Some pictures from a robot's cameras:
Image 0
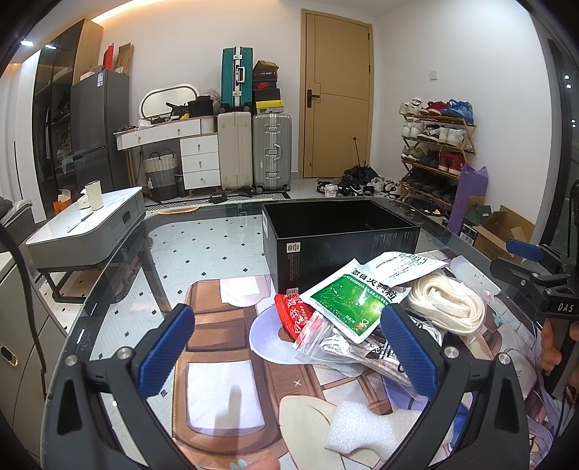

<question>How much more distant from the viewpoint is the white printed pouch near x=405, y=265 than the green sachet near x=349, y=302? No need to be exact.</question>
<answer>3 cm</answer>
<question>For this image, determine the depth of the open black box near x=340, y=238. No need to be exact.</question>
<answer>21 cm</answer>
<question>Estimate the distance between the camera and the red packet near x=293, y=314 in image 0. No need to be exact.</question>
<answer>18 cm</answer>
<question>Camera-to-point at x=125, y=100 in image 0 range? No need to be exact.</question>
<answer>148 cm</answer>
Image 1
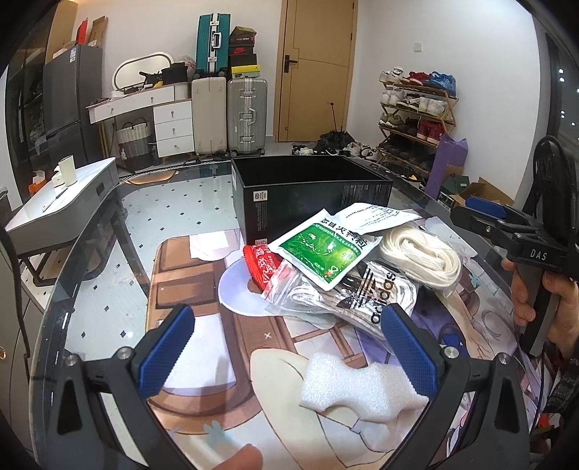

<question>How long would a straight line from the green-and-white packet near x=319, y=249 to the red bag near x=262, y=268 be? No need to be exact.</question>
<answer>5 cm</answer>
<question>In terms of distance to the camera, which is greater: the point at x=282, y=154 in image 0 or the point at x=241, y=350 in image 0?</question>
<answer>the point at x=282, y=154 in image 0</answer>
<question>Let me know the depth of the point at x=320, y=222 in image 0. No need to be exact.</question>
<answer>32 cm</answer>
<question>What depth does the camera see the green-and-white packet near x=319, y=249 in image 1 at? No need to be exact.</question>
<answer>18 cm</answer>
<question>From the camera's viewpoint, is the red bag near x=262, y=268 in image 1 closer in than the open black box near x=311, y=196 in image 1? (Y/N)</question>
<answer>Y</answer>
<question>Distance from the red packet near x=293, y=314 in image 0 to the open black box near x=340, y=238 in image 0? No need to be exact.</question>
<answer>8 cm</answer>
